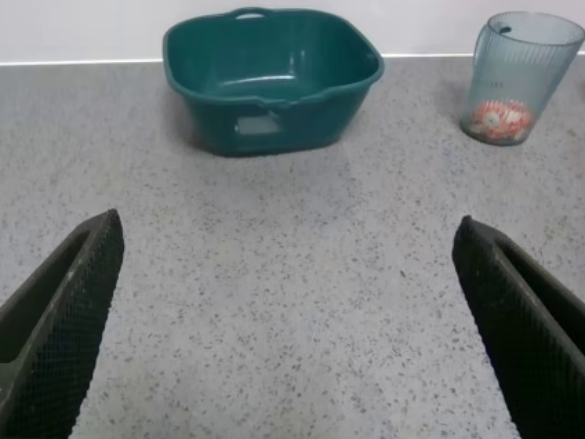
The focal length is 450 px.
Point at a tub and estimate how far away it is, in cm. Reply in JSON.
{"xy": [271, 76], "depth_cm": 55.7}
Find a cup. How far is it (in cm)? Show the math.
Location: (519, 76)
Opposite edges: (473, 52), (551, 94)
Size in the image = √((551 − 473)² + (94 − 52)²) = 89 px
Real size ≈ 8.2 cm
Depth = focal length × real size ÷ size in the image = 450 × 8.2 ÷ 89 = 41.5 cm
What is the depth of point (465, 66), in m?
0.595
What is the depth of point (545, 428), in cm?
8.2
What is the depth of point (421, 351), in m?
0.298
